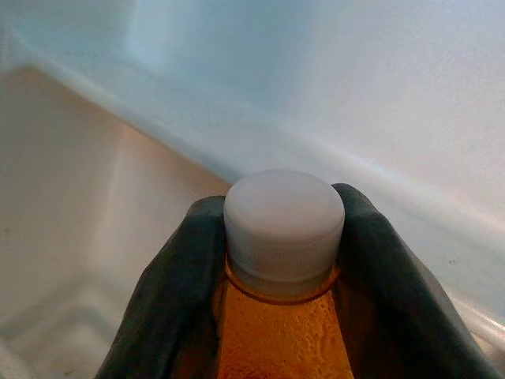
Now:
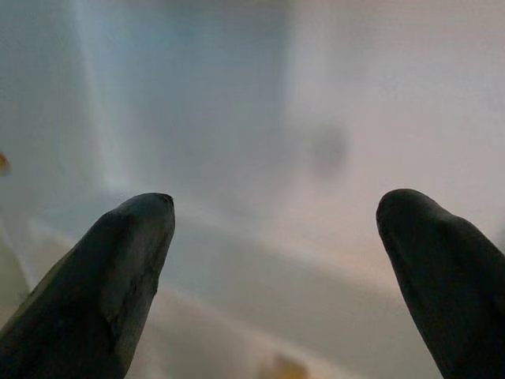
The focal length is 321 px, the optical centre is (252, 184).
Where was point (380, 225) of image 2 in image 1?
on the gripper
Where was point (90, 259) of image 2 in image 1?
on the gripper
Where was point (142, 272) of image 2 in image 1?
on the gripper
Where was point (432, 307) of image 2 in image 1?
on the gripper
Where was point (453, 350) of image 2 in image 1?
on the gripper
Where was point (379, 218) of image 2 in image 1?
on the gripper
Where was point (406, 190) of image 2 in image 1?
on the gripper
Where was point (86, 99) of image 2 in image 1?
out of view
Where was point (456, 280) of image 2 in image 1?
on the gripper
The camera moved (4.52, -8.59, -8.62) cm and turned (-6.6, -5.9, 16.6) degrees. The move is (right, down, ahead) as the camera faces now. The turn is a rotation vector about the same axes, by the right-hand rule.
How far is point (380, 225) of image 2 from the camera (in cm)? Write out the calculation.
In image 1: it moves with the camera, so can't triangulate
Depth ≈ 9.7 cm
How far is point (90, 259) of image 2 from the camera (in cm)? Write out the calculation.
In image 1: it moves with the camera, so can't triangulate
Depth ≈ 6.2 cm
